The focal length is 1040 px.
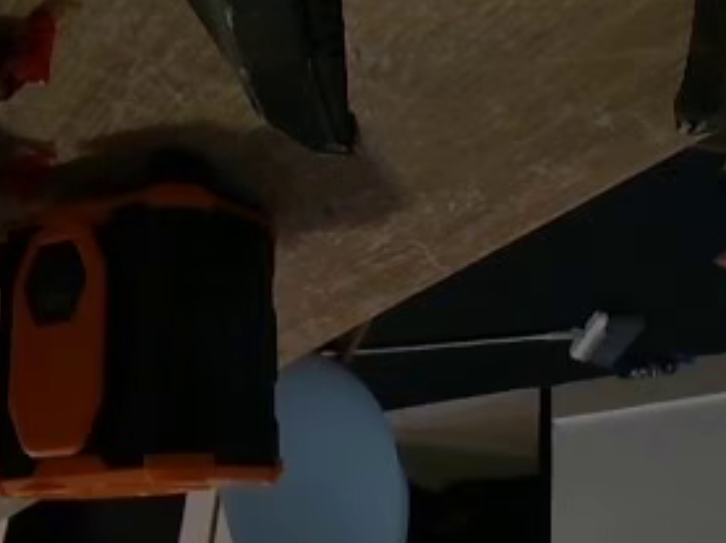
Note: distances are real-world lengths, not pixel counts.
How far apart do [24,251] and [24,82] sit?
6.7cm

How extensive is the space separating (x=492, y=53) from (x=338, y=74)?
16.7 centimetres

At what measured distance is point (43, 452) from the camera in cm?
28.5

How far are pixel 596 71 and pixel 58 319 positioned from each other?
0.517 ft

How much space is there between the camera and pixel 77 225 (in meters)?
0.306

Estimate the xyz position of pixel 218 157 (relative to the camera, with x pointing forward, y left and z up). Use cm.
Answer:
(30.4, 4.0, 3.2)

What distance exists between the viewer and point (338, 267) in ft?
1.207

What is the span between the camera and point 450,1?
0.235 m

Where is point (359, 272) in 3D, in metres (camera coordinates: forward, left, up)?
(0.369, 0.000, 0.000)

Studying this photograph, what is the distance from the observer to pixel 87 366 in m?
0.286

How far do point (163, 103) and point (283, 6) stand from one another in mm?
210

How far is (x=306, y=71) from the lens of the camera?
0.287 ft

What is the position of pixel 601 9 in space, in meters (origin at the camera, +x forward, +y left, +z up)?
(0.233, -0.053, 0.058)

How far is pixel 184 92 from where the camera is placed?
276 mm

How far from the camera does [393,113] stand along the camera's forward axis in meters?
0.278

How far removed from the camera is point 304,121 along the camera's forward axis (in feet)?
0.312
